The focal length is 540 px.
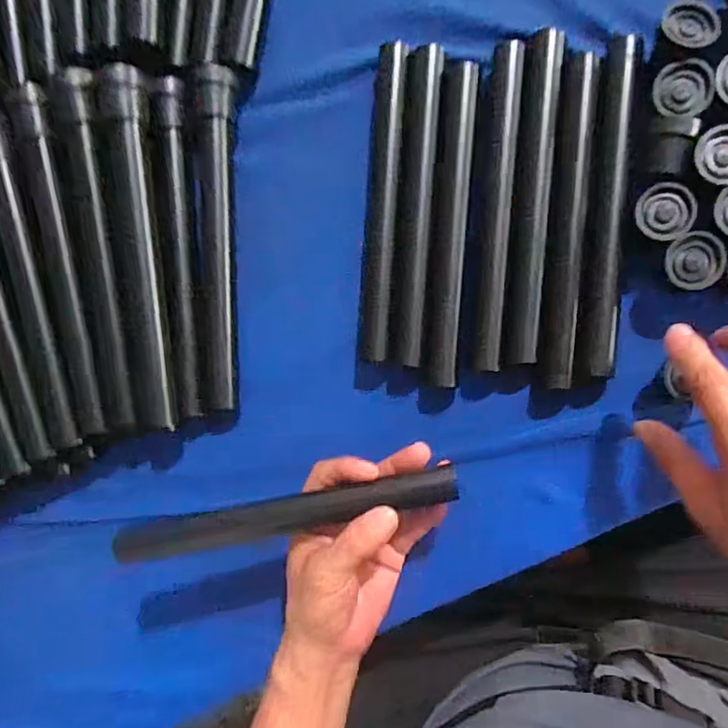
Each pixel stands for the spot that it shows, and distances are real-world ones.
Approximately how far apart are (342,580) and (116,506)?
245 millimetres

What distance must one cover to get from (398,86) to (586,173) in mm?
145

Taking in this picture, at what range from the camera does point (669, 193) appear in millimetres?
336

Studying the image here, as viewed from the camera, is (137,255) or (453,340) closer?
(453,340)

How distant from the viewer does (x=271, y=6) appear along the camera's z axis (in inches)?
17.94

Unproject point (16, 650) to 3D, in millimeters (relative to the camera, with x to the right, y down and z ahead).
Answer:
(-320, 271, 511)

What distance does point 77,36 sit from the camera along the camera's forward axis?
45.8cm

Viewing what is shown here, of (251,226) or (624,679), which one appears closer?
(624,679)

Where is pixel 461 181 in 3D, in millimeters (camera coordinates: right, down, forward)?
(72, -123, 392)

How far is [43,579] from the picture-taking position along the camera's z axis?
51.1 centimetres

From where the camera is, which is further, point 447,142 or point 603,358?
point 447,142

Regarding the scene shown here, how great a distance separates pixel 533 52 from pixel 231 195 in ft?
0.789

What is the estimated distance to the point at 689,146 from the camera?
1.110ft

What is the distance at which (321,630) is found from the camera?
0.332m

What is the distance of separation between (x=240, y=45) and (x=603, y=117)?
26.9cm

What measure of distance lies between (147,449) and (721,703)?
0.490 m

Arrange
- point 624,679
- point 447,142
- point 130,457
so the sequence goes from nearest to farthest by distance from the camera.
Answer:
point 624,679 → point 447,142 → point 130,457

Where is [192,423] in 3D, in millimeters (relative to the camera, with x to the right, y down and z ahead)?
(-128, 50, 432)

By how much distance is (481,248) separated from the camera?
1.259 ft

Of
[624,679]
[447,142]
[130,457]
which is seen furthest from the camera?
[130,457]

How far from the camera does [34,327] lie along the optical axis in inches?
17.43

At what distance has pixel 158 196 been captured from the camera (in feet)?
1.435

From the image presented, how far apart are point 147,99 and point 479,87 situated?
0.232 metres
